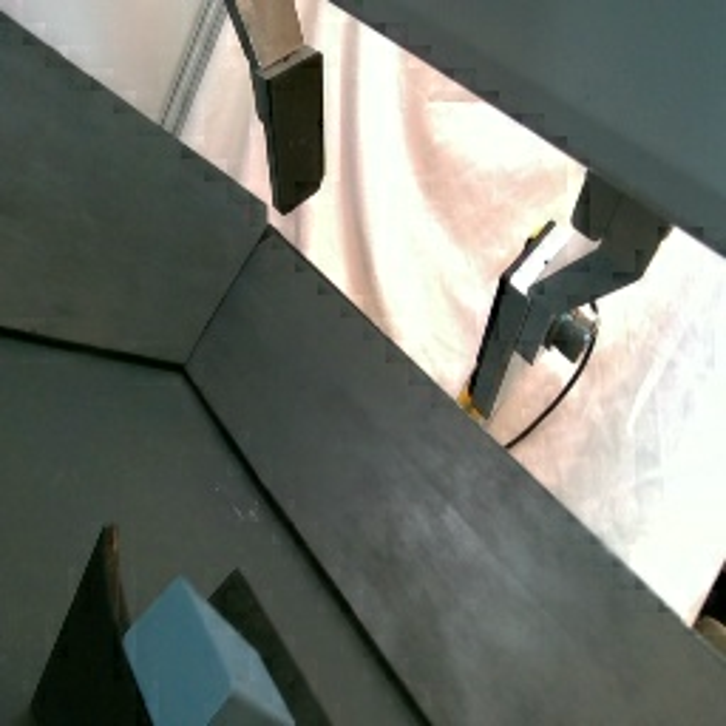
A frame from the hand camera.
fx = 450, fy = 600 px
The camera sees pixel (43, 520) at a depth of 26.3 centimetres.
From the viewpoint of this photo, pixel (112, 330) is 43.5 centimetres away.
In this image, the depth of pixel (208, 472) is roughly 40.5 centimetres.
